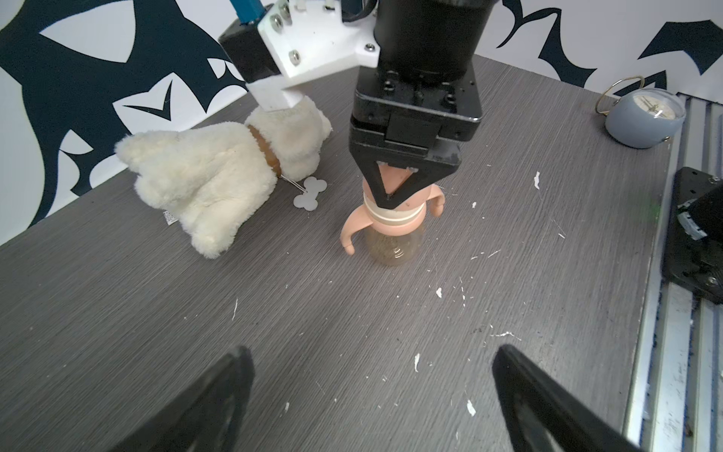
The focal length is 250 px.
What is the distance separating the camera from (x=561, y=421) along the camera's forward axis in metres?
0.060

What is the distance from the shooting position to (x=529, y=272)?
307mm

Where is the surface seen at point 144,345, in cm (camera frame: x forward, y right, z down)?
(27.4, -24.4, 13.1)

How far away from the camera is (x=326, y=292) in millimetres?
301

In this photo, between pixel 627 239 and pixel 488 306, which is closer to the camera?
pixel 488 306

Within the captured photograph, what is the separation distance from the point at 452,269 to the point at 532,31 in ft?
1.868

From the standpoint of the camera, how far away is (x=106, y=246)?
342 mm

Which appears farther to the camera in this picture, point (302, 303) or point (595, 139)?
point (595, 139)

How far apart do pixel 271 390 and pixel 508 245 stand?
0.314 meters

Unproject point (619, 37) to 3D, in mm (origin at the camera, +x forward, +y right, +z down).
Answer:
(484, 482, -325)

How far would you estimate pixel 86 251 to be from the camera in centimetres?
33.7

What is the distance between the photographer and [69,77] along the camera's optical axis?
0.354 m

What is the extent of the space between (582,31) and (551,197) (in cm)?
39.4

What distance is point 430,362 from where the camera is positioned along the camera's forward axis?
26.0cm

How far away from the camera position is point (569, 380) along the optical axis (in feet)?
0.813

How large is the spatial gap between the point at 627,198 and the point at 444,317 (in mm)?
322

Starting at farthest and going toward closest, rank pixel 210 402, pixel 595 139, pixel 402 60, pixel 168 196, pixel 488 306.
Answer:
pixel 595 139
pixel 488 306
pixel 168 196
pixel 402 60
pixel 210 402

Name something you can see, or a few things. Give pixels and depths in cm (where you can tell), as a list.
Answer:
- table [117,313]: 29.3 cm
- fluffy cream plush dog [203,175]: 27.8 cm
- round clock [641,117]: 38.7 cm
- smooth peach-pink two-handled ring [354,227]
- baby bottle [395,246]
